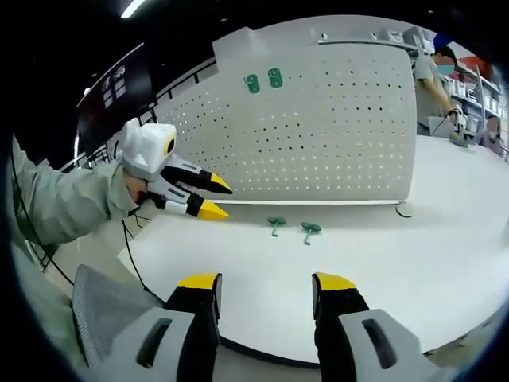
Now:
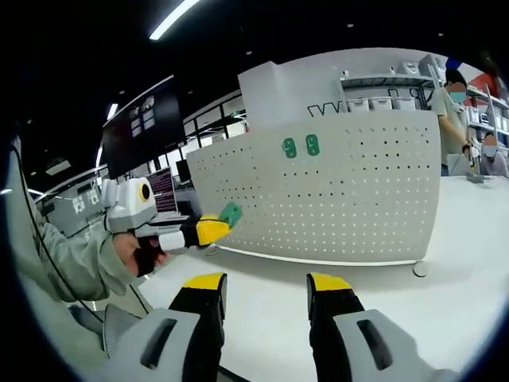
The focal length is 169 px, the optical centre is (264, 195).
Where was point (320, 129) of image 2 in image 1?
[283, 62]
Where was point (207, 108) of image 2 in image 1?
[181, 79]
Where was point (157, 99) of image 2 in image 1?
[128, 69]
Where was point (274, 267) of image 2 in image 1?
[249, 212]
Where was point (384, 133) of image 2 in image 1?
[350, 64]
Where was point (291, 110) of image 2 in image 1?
hidden
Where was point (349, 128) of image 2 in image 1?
[313, 60]
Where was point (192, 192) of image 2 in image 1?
hidden
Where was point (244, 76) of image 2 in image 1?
[219, 42]
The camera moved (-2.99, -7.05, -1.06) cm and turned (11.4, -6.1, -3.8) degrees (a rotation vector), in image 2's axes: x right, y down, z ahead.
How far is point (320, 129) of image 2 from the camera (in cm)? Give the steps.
Same point in image 1: (283, 62)
Lens distortion: too large to triangulate
Estimated depth ≈ 30.8 cm
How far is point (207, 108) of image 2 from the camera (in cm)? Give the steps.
Same point in image 1: (181, 79)
Lens distortion: too large to triangulate
Estimated depth ≈ 394.5 cm
